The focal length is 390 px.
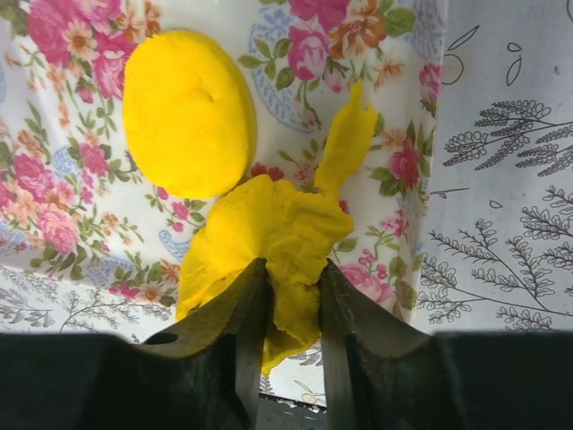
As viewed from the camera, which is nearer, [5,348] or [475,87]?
[5,348]

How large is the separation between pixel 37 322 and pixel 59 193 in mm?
139

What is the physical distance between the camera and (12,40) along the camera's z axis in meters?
0.183

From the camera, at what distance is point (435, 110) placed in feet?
0.375

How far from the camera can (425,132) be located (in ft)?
0.389

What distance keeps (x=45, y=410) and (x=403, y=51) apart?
0.410ft

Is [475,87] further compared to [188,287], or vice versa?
[188,287]

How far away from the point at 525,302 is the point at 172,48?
0.162 metres

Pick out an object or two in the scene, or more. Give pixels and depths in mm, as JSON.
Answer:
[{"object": "neat round yellow dumpling wrapper", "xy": [187, 112], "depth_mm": 149}, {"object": "irregular yellow dough", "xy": [278, 219], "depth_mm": 142}]

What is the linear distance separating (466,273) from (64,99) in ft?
0.636

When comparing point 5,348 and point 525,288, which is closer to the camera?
point 5,348

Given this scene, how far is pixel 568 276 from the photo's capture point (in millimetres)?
132

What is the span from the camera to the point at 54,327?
0.290 m

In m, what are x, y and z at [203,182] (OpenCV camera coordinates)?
(-0.034, -0.014, 0.162)

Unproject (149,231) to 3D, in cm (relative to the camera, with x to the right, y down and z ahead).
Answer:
(-7.0, 0.9, 20.0)

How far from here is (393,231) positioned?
146 millimetres

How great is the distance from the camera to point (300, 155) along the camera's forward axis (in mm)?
148

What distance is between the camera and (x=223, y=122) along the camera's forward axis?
0.145 metres
